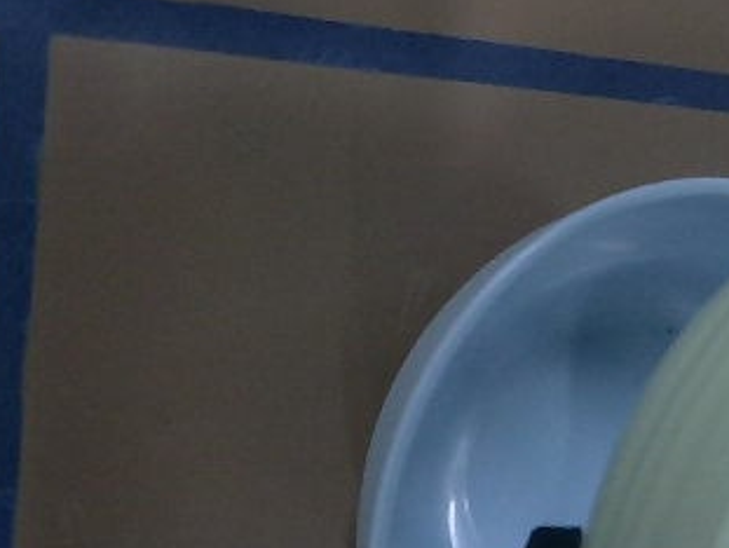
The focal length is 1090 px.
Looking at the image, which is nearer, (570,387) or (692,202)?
(692,202)

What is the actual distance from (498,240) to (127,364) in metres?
0.08

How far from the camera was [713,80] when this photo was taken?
0.26 meters

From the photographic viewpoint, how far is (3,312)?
0.22 meters

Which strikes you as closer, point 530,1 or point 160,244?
point 160,244

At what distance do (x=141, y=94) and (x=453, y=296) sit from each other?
77 mm

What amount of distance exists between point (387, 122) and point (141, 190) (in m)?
0.05

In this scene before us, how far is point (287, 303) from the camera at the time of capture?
0.23 m

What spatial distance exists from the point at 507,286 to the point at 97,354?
0.265 feet

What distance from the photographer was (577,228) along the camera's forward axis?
0.664 feet

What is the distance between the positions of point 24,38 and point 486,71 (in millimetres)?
96

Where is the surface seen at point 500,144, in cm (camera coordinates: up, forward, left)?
(2.9, 24.4, -3.1)

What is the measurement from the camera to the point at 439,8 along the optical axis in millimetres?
238

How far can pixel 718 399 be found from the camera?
0.11 m

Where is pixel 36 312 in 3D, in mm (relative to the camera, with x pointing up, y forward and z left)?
(-7, 217, 62)

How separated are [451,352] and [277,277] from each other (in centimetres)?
4.7

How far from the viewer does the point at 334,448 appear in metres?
0.24

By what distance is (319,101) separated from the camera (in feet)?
0.76

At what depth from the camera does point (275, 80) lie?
0.747 feet

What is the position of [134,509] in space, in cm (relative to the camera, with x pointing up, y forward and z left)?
(-4.6, 22.5, 4.5)

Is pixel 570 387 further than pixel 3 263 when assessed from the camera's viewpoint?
Yes
